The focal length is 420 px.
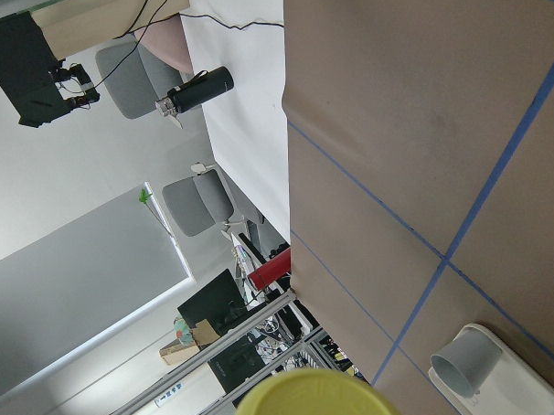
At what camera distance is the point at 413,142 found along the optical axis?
57.0cm

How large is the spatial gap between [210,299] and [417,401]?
4.371ft

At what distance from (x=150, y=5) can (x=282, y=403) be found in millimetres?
1197

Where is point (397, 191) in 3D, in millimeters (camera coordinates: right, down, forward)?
(187, -25, 659)

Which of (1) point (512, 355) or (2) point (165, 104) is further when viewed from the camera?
(2) point (165, 104)

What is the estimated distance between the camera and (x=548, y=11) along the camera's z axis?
0.348 metres

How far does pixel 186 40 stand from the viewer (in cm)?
138.2

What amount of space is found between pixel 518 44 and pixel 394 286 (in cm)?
54.2

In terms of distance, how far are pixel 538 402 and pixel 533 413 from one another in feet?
0.127

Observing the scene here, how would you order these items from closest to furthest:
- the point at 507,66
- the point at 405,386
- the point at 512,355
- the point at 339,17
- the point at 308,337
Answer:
the point at 507,66
the point at 339,17
the point at 512,355
the point at 405,386
the point at 308,337

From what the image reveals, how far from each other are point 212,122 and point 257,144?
1.124 feet

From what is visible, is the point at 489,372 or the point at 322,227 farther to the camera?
the point at 322,227

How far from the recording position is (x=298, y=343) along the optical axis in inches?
78.24

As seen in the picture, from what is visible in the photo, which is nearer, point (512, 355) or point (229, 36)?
point (512, 355)

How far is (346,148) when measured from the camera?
715mm

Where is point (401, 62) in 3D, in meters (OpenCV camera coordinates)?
(0.151, -0.176, 0.513)

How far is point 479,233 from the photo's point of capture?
555 millimetres

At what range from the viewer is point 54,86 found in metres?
1.143

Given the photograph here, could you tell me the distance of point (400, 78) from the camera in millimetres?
528

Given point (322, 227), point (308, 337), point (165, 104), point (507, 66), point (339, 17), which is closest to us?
point (507, 66)

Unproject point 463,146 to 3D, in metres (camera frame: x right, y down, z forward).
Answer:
(0.221, -0.072, 0.500)

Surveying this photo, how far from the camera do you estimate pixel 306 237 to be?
1101mm

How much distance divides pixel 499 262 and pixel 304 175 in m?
0.448
